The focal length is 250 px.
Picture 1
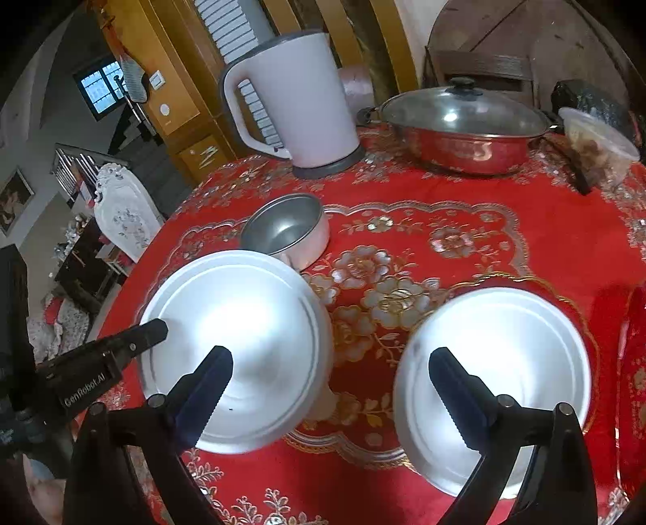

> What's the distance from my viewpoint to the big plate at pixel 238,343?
The depth is 18.9 centimeters.
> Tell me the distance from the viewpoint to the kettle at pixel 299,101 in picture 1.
That's 29.4 centimeters.
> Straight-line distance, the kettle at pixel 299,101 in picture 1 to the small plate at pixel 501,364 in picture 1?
Straight line: 39.2 centimeters.
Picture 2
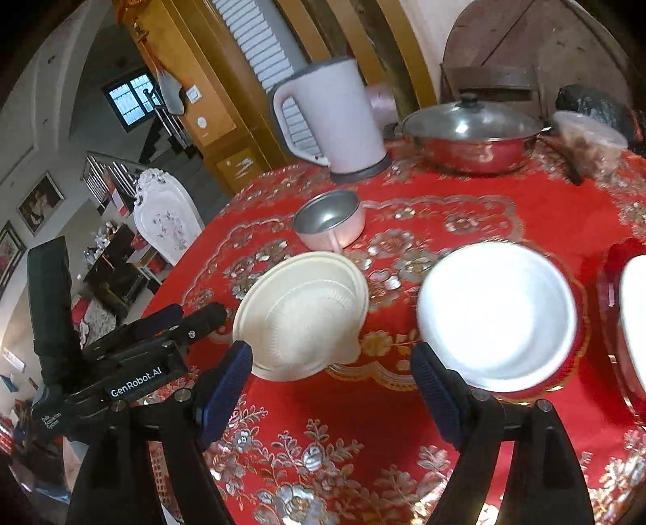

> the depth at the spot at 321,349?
24.6 centimeters, roughly.
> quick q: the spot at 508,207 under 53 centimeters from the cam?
yes
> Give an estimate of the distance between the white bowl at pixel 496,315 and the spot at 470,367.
My estimate is 7.6 centimeters.
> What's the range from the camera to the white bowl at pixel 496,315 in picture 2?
I'd say 18.8 centimeters.
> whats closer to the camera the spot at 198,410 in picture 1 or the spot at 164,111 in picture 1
Pretty sure it's the spot at 198,410 in picture 1.
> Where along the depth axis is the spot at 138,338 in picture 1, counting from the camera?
It's roughly 13.7 centimeters from the lens.
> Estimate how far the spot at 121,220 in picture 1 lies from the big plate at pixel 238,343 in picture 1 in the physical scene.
Around 102.4 centimeters, point to point.
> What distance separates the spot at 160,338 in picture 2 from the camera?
I'd say 11.6 centimeters.
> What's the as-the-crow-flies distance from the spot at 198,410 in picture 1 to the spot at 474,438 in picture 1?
Close to 10.0 centimeters.
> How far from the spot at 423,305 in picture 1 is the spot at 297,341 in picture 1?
I'd say 11.1 centimeters.
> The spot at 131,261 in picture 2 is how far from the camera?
Around 210.7 centimeters.
